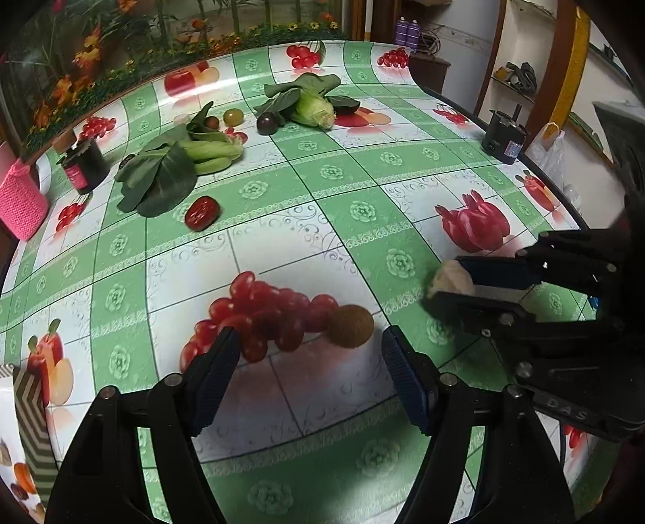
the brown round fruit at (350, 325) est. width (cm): 2.3
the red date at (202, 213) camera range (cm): 15.9
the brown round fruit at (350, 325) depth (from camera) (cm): 11.4
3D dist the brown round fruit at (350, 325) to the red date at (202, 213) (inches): 4.8
